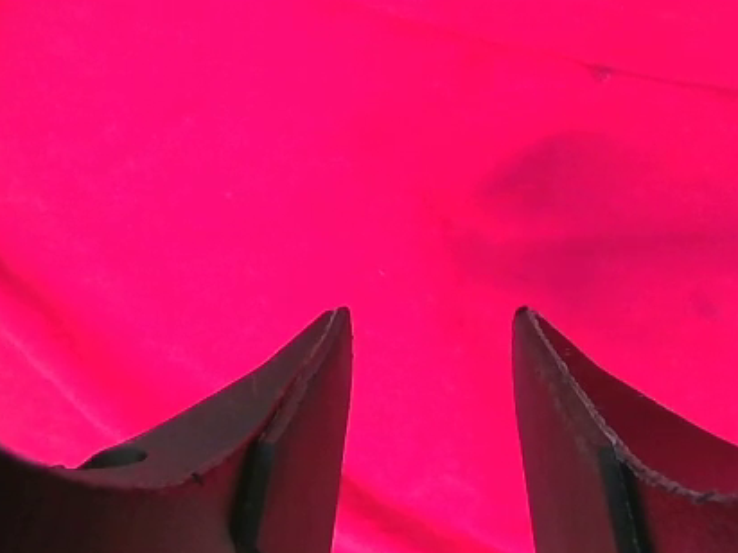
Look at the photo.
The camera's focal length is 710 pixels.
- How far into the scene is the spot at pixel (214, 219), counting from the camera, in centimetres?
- Approximately 21.4 cm
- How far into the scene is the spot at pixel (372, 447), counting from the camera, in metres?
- Approximately 0.226 m
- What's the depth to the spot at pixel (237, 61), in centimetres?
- Approximately 19.0 cm
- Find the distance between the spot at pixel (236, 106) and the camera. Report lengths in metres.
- Approximately 0.195 m
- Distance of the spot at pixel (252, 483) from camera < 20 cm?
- Yes
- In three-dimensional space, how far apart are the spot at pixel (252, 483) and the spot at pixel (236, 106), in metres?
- Approximately 0.141 m
